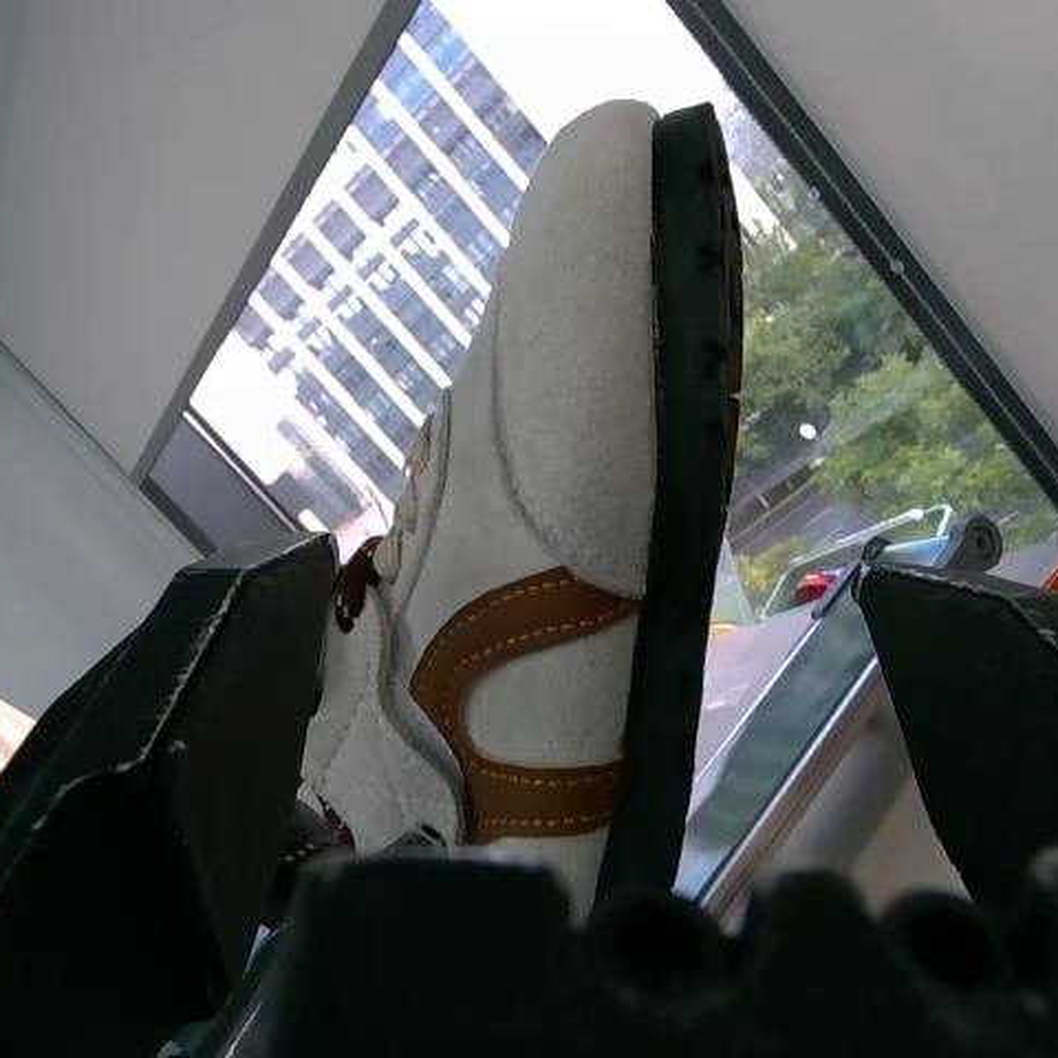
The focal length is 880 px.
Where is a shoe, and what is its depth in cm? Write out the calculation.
Position in the image: (510, 706)
Edges: (485, 842), (608, 104)
Apparent span = sqrt((608 - 485)^2 + (842 - 104)^2) = 748 px
Actual span: about 11.1 cm
Depth = focal length * actual span / apparent span = 880 * 11.1 / 748 = 13.1 cm
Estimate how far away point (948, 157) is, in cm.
78.8
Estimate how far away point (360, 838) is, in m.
0.145
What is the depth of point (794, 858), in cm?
48.9
